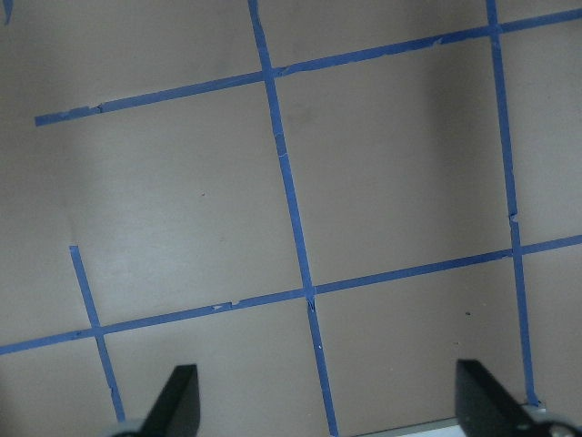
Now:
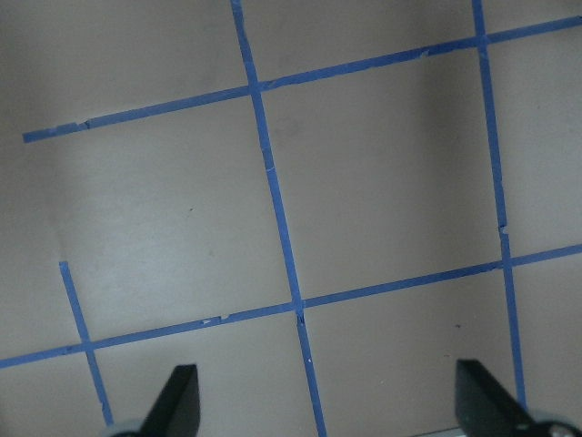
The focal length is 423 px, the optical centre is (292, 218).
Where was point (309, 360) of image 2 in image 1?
[319, 347]
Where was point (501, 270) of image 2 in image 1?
[511, 258]
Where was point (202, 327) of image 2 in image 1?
[213, 312]
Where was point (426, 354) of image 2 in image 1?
[435, 342]
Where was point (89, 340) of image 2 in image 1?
[99, 325]
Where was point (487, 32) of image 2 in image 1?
[500, 21]
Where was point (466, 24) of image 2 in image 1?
[478, 12]
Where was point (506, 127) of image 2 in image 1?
[518, 116]
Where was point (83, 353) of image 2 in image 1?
[92, 338]
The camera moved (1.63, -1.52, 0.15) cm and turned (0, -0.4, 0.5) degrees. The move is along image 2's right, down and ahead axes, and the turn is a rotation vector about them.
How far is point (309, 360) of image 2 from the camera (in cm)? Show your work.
Same point in image 1: (319, 347)
Lens distortion: small
Without the rotation = (319, 347) rotated by (0, 0.4, -0.5) degrees = (323, 347)
Parallax in x = 323 - 309 = 14 px
Pixels from centre = 323 - 292 = 31 px
Depth = (focal length × move right - pixels from centre × move ahead) / parallax = (423 × 1.63 - 31 × 0.15) / 14 = (689.49 - 4.65) / 14 = 684.84 / 14 = 48.9 cm
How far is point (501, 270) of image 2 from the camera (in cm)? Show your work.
Same point in image 1: (511, 258)
Lens distortion: small
Without the rotation = (511, 258) rotated by (0, 0.4, -0.5) degrees = (515, 256)
Parallax in x = 515 - 501 = 14 px
Pixels from centre = 515 - 292 = 223 px
Depth = (focal length × move right - pixels from centre × move ahead) / parallax = (423 × 1.63 - 223 × 0.15) / 14 = (689.49 - 33.45) / 14 = 656.04 / 14 = 46.9 cm
